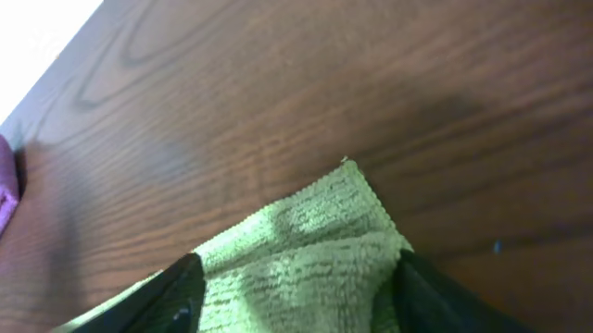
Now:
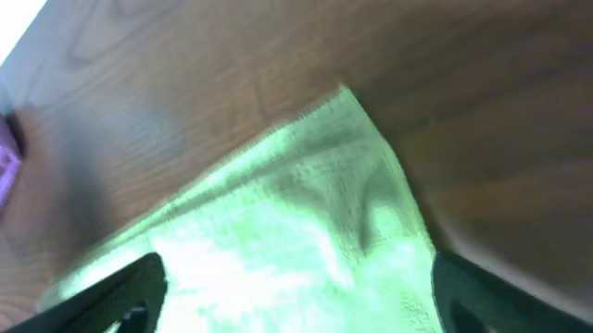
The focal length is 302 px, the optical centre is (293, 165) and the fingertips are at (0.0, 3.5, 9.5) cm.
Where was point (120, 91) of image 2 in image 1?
[118, 140]
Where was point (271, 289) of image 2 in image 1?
out of view
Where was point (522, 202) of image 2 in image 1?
out of view
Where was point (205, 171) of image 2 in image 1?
[185, 251]
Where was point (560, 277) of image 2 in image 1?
out of view
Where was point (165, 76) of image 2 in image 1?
[162, 130]
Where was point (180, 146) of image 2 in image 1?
[166, 215]
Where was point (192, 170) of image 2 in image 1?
[173, 247]
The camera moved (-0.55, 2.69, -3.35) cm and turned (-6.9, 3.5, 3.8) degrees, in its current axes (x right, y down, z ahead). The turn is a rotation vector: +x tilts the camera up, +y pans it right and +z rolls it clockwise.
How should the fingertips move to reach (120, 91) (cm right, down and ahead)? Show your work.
Match in image 1: (118, 140)
Lens distortion: small
Without the rotation = (118, 140) rotated by (6.9, -3.5, -3.8) degrees = (87, 114)
Shift in x = 87 - 120 = -33 px
Pixels from centre = 87 - 293 = -206 px
Depth = (focal length * move right - pixels from centre * move ahead) / shift = (302 * (-0.55) - (-206) * (-3.35)) / (-33) = (-166.1 - 690.1) / (-33) = -856.2 / (-33) = 25.9 cm
Right of the camera: about -15.0 cm
Down from the camera: about -6.4 cm
From the fingertips = (right, down, depth) - fingertips = (-15.0, -6.4, 25.9) - (0.0, 3.5, 9.5) = (-15.0, -9.9, 16.4) cm
Between the fingers? no
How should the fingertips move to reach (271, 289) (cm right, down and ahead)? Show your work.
Match in image 1: out of view, so can't triangulate
Estimated depth: about 16.3 cm
Right of the camera = (x - centre x) * depth / focal length = (271 - 293) * 16.3 / 302 = -1.2 cm
Down from the camera = (y - centre y) * depth / focal length = (289 - 165) * 16.3 / 302 = 6.7 cm
From the fingertips = (right, down, depth) - fingertips = (-1.2, 6.7, 16.3) - (0.0, 3.5, 9.5) = (-1.2, 3.2, 6.8) cm
Between the fingers? no
